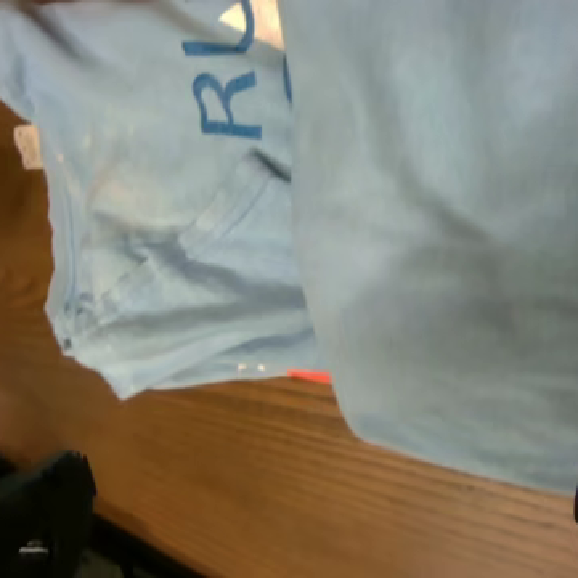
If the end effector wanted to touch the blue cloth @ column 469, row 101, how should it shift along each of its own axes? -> right 0.046 meters; up 0.055 meters; forward 0.119 meters
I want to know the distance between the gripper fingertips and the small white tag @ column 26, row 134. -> 0.330 meters
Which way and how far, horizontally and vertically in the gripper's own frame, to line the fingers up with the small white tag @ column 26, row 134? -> left 0.196 meters; up 0.023 meters
